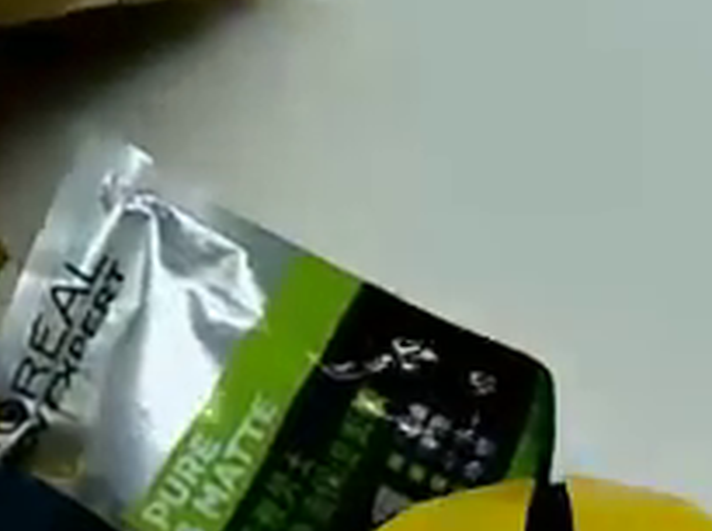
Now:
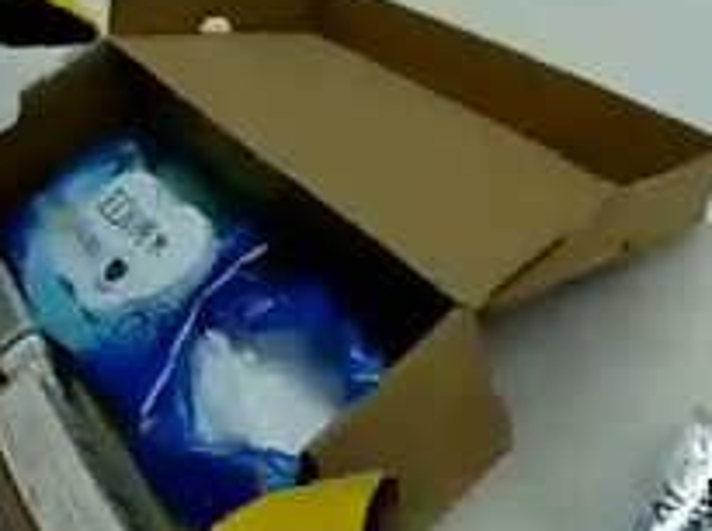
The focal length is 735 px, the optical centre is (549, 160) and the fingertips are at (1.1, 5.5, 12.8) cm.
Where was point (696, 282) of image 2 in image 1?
[250, 48]
